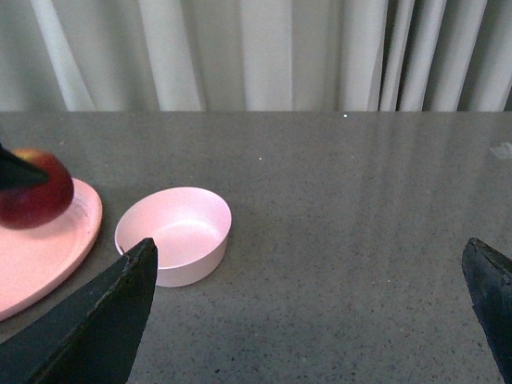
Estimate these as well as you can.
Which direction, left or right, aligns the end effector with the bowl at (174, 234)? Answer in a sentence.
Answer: For alignment with the bowl at (174, 234), the direction of travel is left.
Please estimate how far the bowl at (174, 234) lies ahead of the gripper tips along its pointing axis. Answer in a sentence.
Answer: Looking down the gripper's axis, the fingertips are behind the bowl at (174, 234) by 25.6 cm.
